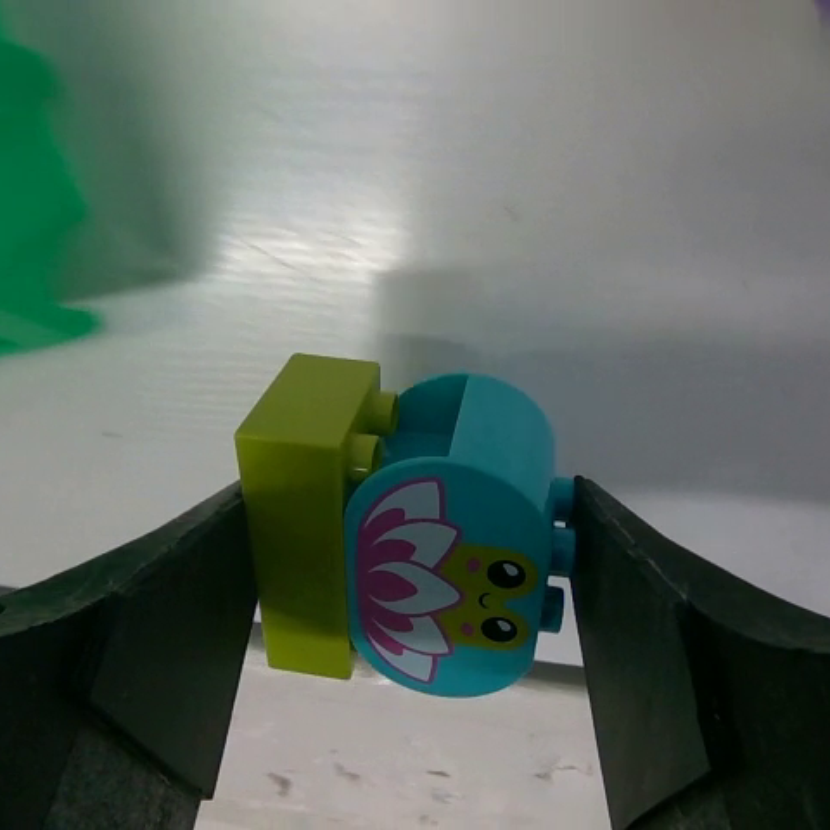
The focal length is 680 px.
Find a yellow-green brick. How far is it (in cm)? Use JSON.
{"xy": [303, 502], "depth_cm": 12.6}
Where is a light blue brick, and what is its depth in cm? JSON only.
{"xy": [471, 467], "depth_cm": 11.7}
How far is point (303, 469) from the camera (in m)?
0.123
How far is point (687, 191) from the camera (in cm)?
14.4
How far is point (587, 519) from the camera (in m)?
0.126
